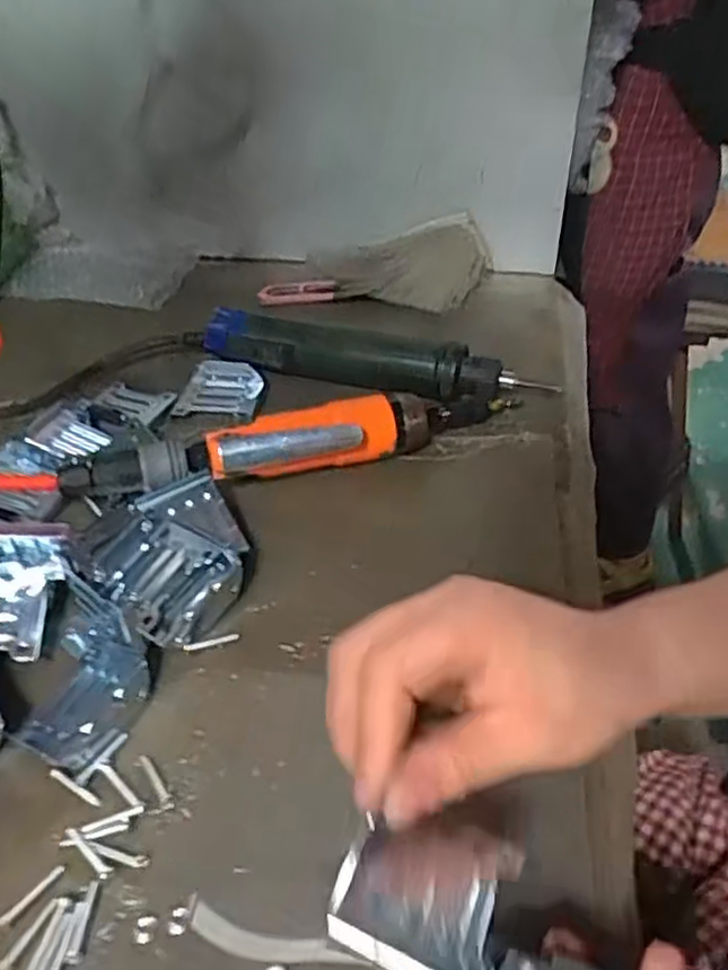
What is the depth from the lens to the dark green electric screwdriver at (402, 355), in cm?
55.4
